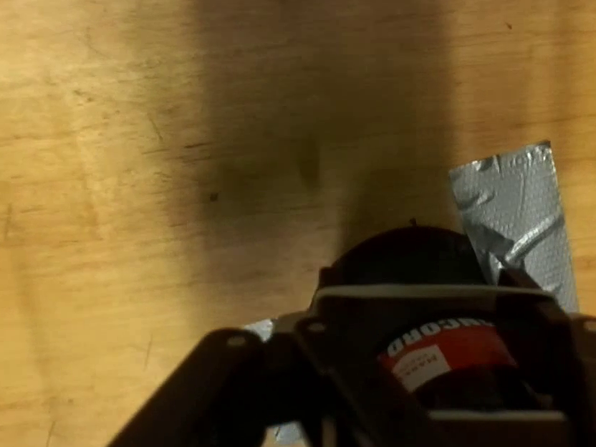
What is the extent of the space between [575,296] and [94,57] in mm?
248

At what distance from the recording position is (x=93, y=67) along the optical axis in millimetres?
224

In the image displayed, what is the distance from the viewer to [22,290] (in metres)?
0.250

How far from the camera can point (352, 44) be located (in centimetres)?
22.3

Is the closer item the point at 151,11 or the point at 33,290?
the point at 151,11

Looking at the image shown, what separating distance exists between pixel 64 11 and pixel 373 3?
0.126m

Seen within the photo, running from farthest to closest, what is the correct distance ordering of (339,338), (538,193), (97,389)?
(97,389) > (538,193) > (339,338)

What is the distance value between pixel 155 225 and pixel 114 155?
35mm

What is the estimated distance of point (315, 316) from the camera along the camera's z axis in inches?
5.04

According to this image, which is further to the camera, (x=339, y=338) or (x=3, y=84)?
(x=3, y=84)

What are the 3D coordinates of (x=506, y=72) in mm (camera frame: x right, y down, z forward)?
(92, -67, 227)

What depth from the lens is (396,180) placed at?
23.9 cm

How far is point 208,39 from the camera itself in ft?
0.728

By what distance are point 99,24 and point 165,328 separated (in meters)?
0.138

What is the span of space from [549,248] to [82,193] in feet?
0.716

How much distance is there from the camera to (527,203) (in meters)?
0.242

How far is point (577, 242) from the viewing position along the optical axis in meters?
0.249

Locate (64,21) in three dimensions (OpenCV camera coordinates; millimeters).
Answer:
(-95, -82, 220)

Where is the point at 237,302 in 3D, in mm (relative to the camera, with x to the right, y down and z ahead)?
(-29, 38, 254)

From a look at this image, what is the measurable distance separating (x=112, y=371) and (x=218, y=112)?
13.7cm

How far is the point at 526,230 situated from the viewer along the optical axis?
0.245m

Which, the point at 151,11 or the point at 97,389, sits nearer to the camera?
the point at 151,11

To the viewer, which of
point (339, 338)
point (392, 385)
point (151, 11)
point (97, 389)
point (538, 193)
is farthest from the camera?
point (97, 389)
